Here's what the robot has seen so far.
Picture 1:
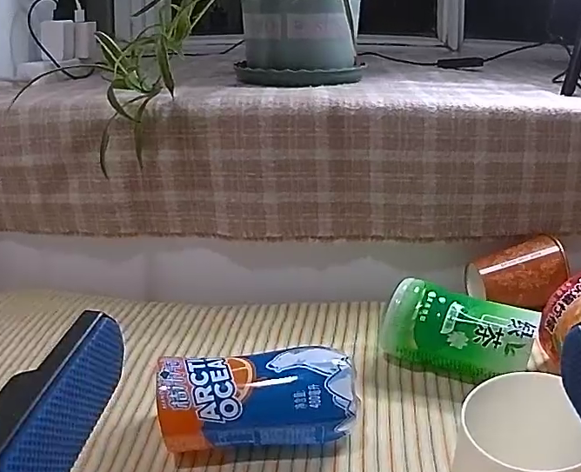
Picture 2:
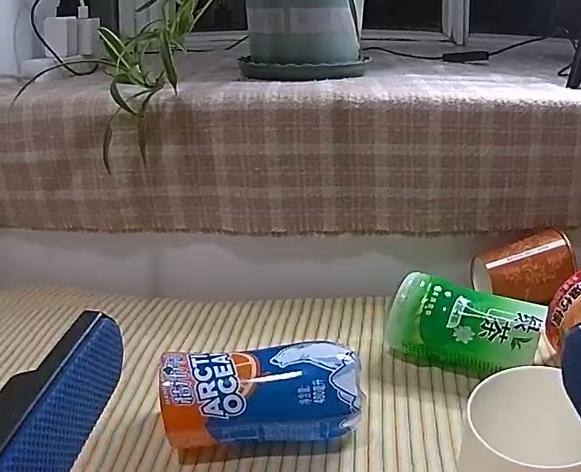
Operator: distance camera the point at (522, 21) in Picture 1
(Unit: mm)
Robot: 1077 millimetres
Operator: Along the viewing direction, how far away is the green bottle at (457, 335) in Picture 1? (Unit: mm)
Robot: 366 millimetres
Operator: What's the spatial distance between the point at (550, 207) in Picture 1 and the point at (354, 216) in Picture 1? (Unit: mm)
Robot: 187 millimetres
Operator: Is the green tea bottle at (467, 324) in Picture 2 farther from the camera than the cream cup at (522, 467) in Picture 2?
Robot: yes
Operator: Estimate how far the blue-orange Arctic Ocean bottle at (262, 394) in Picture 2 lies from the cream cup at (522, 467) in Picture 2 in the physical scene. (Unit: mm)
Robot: 157 millimetres
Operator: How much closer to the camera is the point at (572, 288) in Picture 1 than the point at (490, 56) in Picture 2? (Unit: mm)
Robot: 349 millimetres
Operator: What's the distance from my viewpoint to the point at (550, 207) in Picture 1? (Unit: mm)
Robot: 464 millimetres
